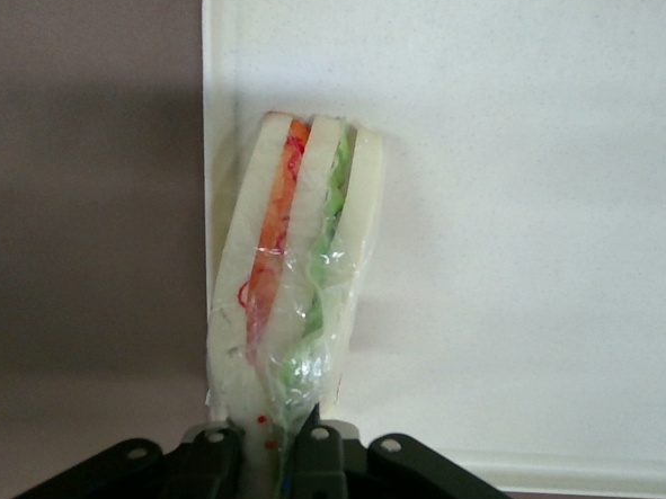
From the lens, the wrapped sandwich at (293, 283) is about 13.1 cm away.
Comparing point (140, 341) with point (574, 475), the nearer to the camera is point (140, 341).
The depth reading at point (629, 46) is 18.0 cm.
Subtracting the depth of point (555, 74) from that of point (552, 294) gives 3.7 cm.
